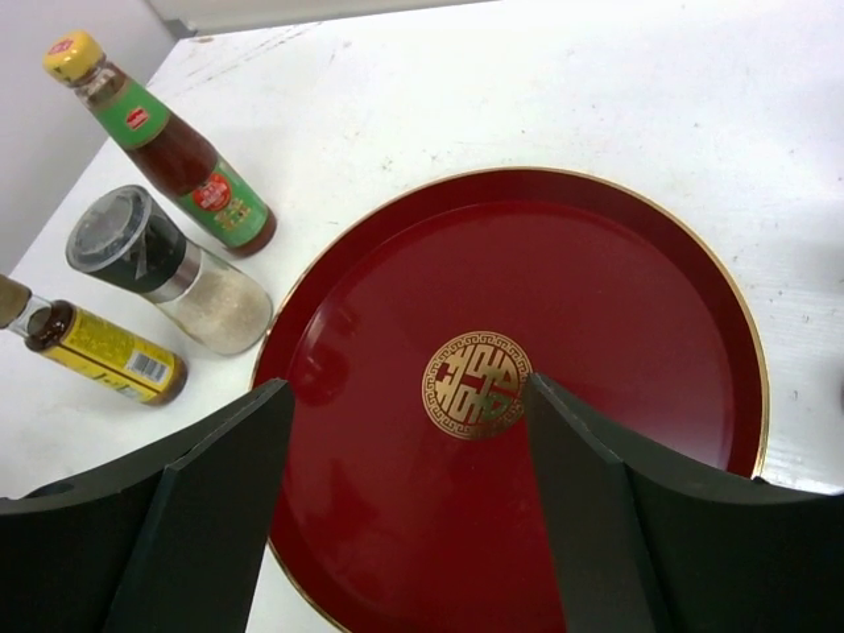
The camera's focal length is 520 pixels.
Estimate how far the green label at pixel [224, 203] sits to the left or right of the gripper tips.
[a] 14.8 cm to the left
[b] 14.8 cm to the right
a

I need the approach-axis distance from the fingertips to the yellow label at pixel [103, 352].
[a] 131.4 cm
[b] 12.7 cm
[c] 27.7 cm
[d] 60.3 cm
b

Along the tool's pointing axis, how far past the tip is the green label at pixel [224, 203]?
[a] 54.4 cm
[b] 24.8 cm
[c] 119.4 cm
[d] 261.9 cm
b

